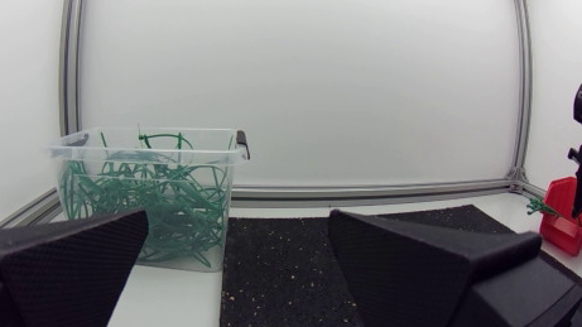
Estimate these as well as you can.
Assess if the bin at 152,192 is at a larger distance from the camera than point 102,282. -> Yes.
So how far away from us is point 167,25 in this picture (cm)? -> About 52.1 centimetres.
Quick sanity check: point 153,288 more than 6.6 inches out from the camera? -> Yes.
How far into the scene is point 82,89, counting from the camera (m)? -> About 0.512 metres.
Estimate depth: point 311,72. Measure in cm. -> About 60.8 centimetres.
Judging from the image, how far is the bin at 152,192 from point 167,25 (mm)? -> About 406 millimetres.
